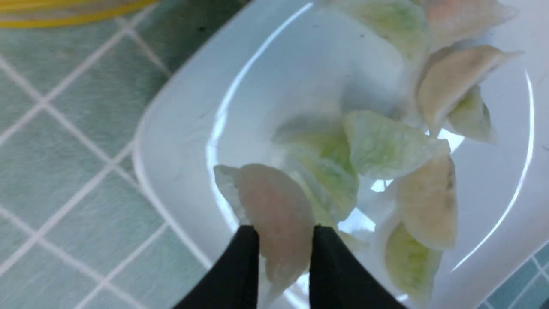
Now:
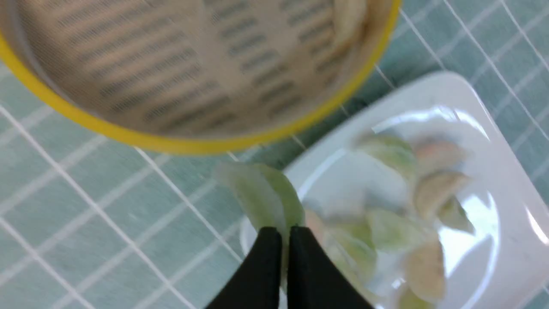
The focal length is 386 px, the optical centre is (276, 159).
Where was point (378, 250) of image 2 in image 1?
[360, 175]
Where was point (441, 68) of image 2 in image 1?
out of view
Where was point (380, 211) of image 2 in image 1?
[366, 115]
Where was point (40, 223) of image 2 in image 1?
out of view
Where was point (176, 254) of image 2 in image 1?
[38, 191]
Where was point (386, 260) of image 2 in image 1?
[371, 188]
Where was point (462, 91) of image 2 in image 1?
out of view
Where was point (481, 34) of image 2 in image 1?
out of view
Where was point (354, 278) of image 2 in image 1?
[324, 214]
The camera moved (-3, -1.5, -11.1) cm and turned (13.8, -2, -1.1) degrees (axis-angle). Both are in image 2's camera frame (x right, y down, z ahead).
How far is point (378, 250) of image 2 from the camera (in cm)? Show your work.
In image 1: (360, 175)
Lens distortion: small
Without the rotation = (360, 175) rotated by (-13.8, 2, 1.1) degrees = (377, 273)
Shift in y = 273 - 250 = 23 px
Pixels from centre = 273 - 159 = 114 px
Depth = (focal length · move down - pixels from centre · move ahead) / shift = (386 · (-1.5) - 114 · (-11.1)) / 23 = (-579 - (-1265.4)) / 23 = 686.4 / 23 = 29.8 cm
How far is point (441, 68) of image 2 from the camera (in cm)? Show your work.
In image 1: out of view, so can't triangulate
Depth by eye ≈ 32.3 cm
